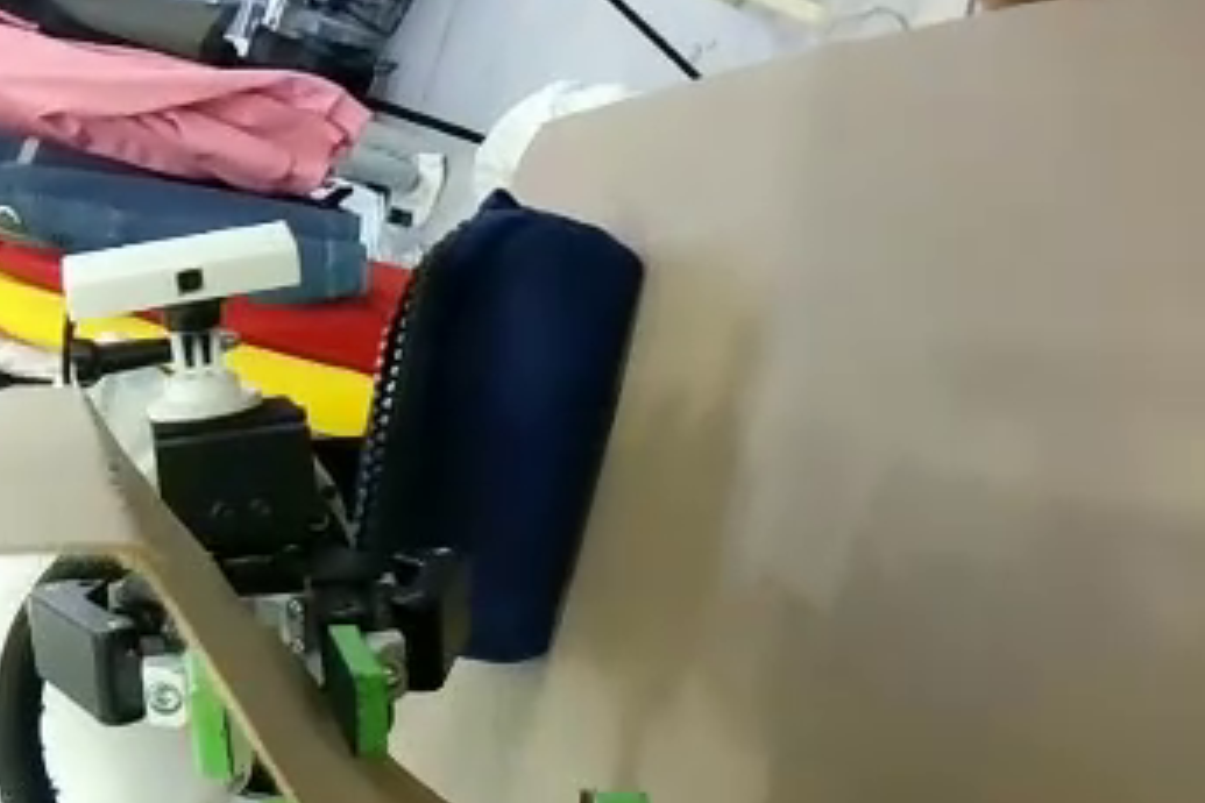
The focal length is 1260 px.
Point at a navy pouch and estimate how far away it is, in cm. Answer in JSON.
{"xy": [511, 329], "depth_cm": 55.5}
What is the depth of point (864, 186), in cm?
40.8
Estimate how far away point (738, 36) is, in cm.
248.5
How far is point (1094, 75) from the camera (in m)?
0.300
